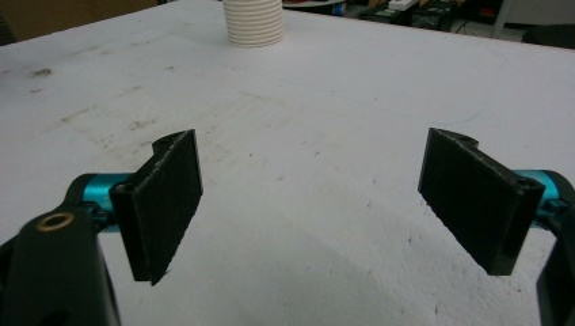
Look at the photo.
Input: closer to camera: the spot at pixel (209, 88) or the spot at pixel (379, 237)?
Output: the spot at pixel (379, 237)
Input: Tell me the distance between the spot at pixel (292, 152) and the spot at pixel (379, 237).
Output: 8.2cm
Input: Find the depth of the spot at pixel (292, 152).
Output: 20.1cm
Input: The spot at pixel (136, 144) to the spot at pixel (54, 79), how far?
Output: 19.7cm
Input: which one closer to camera, the spot at pixel (54, 79) or the spot at pixel (486, 113)?
Output: the spot at pixel (486, 113)
Input: I want the one farther from the camera, the spot at pixel (136, 144) or the spot at pixel (162, 243).
Output: the spot at pixel (136, 144)
